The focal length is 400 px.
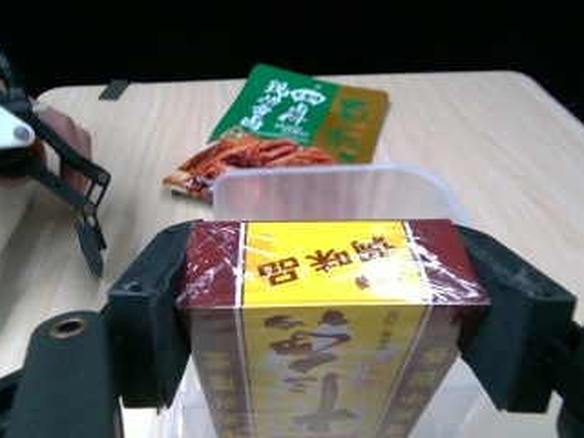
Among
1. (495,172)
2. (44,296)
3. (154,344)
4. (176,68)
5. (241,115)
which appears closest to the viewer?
(154,344)

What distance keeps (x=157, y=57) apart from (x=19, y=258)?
590 millimetres

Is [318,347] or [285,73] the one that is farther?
[285,73]

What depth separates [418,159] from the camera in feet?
1.25

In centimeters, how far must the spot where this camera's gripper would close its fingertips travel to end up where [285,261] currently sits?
3.0

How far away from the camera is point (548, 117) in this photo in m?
0.44

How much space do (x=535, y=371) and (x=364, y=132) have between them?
0.35m

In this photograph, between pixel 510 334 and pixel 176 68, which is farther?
pixel 176 68

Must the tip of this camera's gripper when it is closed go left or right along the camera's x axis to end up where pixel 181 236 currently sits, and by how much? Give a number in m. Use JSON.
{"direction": "left", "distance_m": 0.031}

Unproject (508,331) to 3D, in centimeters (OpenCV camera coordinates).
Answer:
(4.0, 2.1, 7.4)

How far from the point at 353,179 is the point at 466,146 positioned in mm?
225

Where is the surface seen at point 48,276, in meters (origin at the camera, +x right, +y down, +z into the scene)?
(-0.173, 0.041, 0.276)

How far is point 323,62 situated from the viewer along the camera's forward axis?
836 mm

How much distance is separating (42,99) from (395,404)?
1.626 feet

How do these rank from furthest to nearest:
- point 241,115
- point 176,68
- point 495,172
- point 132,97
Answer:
point 176,68 → point 132,97 → point 241,115 → point 495,172

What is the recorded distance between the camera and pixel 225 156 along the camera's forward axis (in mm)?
359

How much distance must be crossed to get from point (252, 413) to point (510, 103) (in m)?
0.48

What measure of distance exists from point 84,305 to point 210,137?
201mm

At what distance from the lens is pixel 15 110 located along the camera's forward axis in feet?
0.68

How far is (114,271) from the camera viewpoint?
280 mm

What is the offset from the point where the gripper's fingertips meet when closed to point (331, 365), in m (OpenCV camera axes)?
(0.003, 0.027, -0.022)

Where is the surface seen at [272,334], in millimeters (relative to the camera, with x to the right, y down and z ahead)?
(-4, 24, 81)

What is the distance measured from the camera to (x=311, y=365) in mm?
90

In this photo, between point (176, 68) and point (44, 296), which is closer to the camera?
point (44, 296)

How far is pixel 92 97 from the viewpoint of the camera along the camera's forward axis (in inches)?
17.70

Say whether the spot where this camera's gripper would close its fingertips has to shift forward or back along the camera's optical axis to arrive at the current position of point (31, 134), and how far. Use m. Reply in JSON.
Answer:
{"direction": "forward", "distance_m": 0.077}

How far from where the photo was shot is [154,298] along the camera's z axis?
0.07 metres
